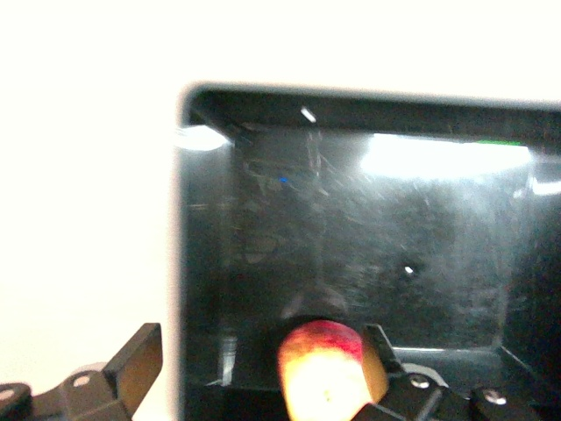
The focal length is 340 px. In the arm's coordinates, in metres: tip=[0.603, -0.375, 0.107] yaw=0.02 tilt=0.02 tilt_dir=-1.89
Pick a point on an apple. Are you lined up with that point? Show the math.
Apple: pixel (326, 368)
Spot straight below the gripper: (271, 278)
Gap right in the picture ≈ 0.036 m
Gap up in the picture ≈ -0.044 m
Picture right, in the arm's axes = (cos(yaw), sin(yaw)) = (cos(0.02), sin(0.02)) = (1.000, 0.020)
Picture up, in the arm's axes = (-sin(yaw), cos(yaw)) = (-0.020, 1.000)
Move = gap right × picture right + gap up × picture up = 0.036 × (1.000, 0.020) + (-0.044) × (-0.020, 1.000) = (0.037, -0.043) m
Target = tip + move = (0.603, -0.375) + (0.037, -0.043) = (0.640, -0.418) m
Length of the move = √(0.037² + (-0.043)²) = 0.057 m
Lined up (within 0.02 m)? 0.057 ≥ 0.02, so no
